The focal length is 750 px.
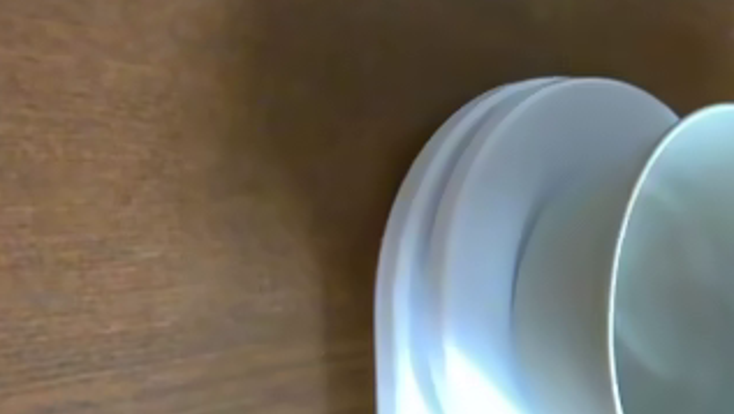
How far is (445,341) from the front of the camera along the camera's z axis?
0.20 meters

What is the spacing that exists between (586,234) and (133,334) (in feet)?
0.39

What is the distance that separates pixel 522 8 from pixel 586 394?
15.8 centimetres

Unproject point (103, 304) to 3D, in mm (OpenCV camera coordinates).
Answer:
(-66, 24, 192)

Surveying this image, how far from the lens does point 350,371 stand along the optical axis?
227 mm

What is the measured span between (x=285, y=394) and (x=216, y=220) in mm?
53

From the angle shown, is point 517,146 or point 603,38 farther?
point 603,38

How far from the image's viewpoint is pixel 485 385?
20.7 centimetres

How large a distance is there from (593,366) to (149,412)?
4.41 inches

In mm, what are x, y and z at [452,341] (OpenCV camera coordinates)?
(23, 36, 203)

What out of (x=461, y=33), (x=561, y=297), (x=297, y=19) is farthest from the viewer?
(x=461, y=33)

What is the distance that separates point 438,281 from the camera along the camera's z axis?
20.4 cm

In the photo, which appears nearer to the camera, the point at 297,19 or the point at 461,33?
the point at 297,19

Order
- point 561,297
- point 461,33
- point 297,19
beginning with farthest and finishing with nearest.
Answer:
1. point 461,33
2. point 297,19
3. point 561,297

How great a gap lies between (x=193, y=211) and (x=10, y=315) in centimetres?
5.1

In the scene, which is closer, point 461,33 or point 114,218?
point 114,218

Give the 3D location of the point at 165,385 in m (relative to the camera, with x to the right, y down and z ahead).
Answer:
(-0.052, 0.047, 0.199)

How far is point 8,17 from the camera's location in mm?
186

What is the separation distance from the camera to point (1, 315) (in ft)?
0.59

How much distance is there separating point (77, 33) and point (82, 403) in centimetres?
9.3

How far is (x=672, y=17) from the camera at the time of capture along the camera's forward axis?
1.071 ft

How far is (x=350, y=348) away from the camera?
0.23 m

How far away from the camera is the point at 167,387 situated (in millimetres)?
198
